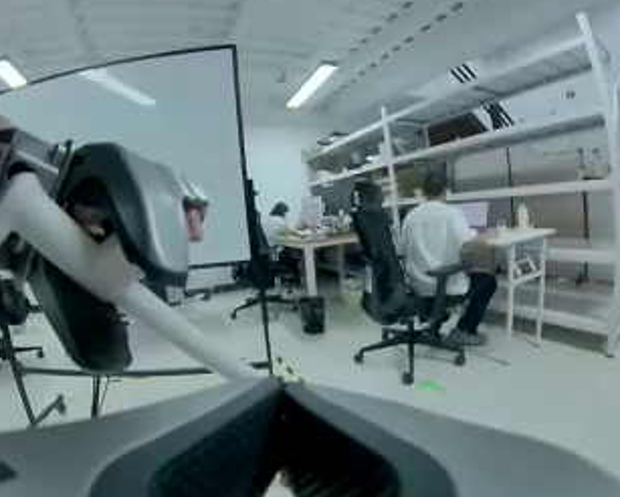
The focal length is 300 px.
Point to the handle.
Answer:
(170, 326)

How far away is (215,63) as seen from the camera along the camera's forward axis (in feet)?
3.460

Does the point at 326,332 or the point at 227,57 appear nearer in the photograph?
the point at 227,57

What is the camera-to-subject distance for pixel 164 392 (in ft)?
5.476

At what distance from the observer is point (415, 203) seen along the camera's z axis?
2.958 metres

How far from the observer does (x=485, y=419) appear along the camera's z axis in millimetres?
1243

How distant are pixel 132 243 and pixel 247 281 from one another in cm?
414.3

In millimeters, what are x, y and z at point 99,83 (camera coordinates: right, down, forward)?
(-861, -674, 981)

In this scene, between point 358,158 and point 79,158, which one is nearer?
point 79,158

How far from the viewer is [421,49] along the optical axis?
2.988 metres

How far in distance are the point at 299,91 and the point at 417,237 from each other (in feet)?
8.288

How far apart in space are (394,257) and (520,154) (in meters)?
2.812

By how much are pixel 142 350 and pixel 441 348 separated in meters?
2.234

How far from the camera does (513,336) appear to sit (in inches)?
77.14

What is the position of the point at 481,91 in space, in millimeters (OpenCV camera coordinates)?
(1436, -1253, 2168)

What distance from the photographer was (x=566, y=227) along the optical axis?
2.867 metres

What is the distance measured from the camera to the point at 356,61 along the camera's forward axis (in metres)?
3.319

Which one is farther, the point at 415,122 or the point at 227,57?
the point at 415,122
